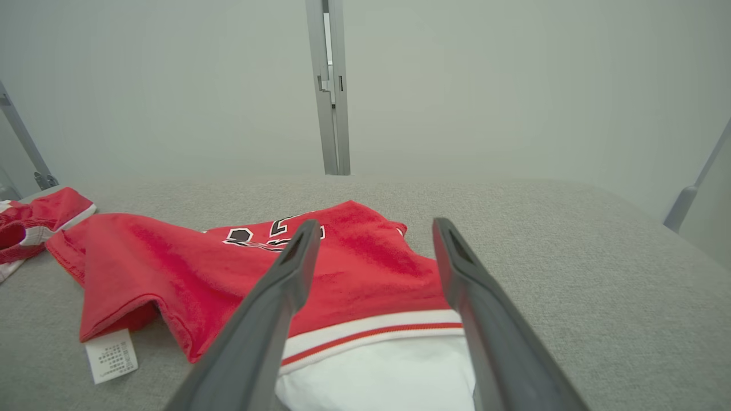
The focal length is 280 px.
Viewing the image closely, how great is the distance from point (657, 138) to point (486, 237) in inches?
28.99

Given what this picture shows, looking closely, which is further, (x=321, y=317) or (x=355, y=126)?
(x=355, y=126)

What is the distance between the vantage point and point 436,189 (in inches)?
16.98

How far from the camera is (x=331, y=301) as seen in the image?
0.189m

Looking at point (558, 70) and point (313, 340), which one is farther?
point (558, 70)

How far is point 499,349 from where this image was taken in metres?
0.063

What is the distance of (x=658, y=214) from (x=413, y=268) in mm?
1004

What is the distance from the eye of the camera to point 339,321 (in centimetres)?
18.3

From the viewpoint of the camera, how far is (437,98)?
0.698 m

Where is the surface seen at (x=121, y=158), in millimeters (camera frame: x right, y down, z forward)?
(-765, -146, 871)

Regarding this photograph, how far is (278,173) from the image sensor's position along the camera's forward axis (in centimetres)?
84.0

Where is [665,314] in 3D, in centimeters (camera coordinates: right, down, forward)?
(26.2, 9.6, 23.3)

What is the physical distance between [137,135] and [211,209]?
678 millimetres

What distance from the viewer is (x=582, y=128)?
2.281 feet

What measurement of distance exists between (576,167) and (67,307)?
3.273 ft

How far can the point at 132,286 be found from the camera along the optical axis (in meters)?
0.189

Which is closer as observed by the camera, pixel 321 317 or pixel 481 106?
pixel 321 317

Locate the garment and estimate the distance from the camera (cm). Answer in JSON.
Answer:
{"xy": [172, 268], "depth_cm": 23.3}
